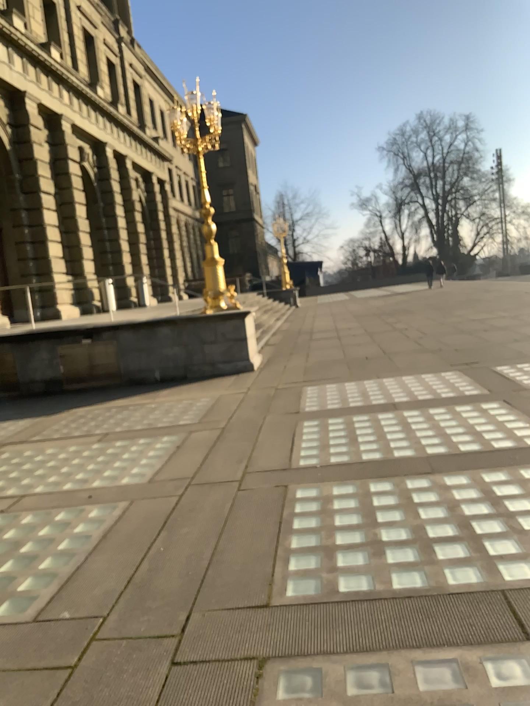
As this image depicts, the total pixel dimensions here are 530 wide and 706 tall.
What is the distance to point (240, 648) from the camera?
102 inches

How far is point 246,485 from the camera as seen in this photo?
4.56 m

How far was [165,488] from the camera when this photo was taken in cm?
472

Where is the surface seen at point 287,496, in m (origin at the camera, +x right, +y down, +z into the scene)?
(0.17, 1.09, 4.26)

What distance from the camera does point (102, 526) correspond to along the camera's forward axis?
4109 millimetres

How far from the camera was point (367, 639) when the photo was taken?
8.34 ft

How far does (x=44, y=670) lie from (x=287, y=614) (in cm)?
110

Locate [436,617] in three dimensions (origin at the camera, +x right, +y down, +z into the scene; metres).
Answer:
(0.77, 1.22, 2.65)

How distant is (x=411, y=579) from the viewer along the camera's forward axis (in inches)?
118

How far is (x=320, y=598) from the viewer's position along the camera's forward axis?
291 centimetres

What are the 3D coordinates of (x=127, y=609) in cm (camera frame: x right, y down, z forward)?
(-70, 135, 302)

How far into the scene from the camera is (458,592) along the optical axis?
282 centimetres

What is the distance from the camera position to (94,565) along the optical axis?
3545 millimetres

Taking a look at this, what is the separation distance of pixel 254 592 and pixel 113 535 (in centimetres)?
132
